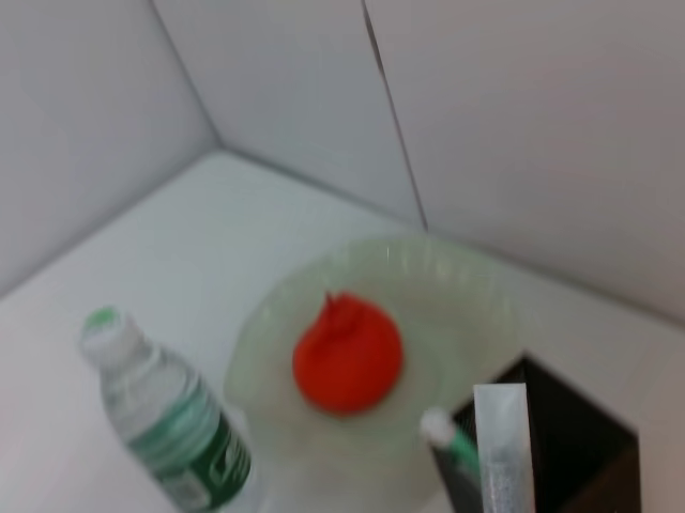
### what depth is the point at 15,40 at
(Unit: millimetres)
713mm.

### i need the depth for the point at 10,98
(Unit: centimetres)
73.0cm.

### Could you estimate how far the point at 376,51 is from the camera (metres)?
0.518m.

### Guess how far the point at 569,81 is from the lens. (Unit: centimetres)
39.5cm.

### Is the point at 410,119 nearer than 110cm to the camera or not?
Yes.

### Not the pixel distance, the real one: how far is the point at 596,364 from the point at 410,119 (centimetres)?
24.0cm.

